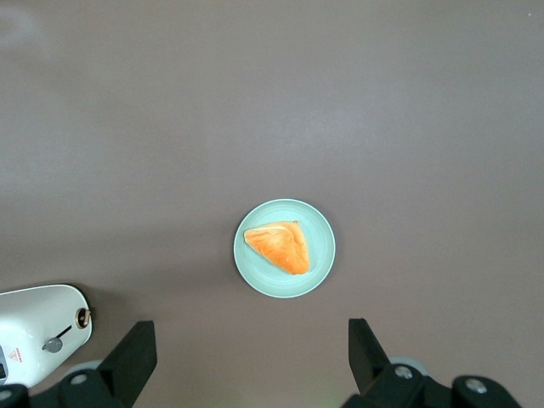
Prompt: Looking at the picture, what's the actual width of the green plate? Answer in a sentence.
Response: I'd put it at 200mm.

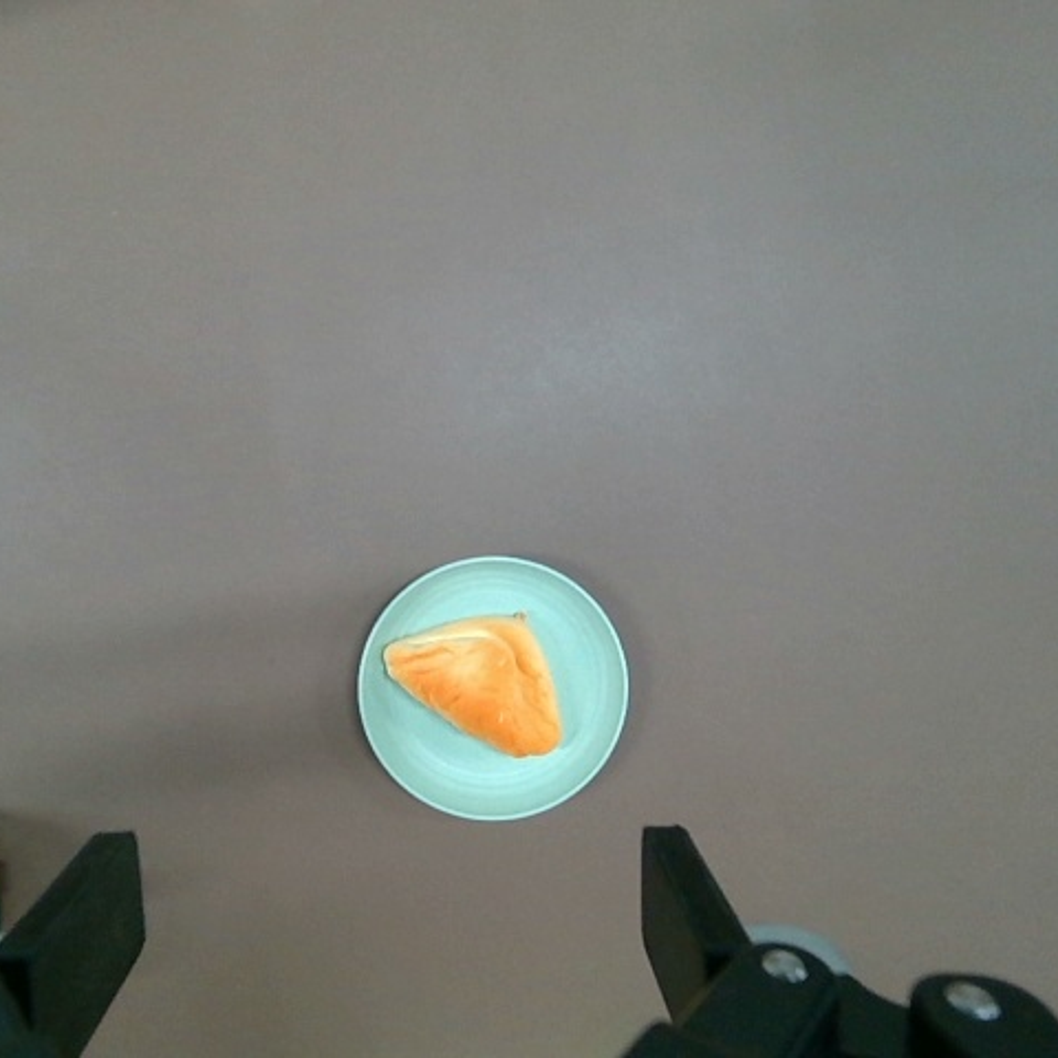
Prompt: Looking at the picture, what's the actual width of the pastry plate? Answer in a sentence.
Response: I'd put it at 198mm.

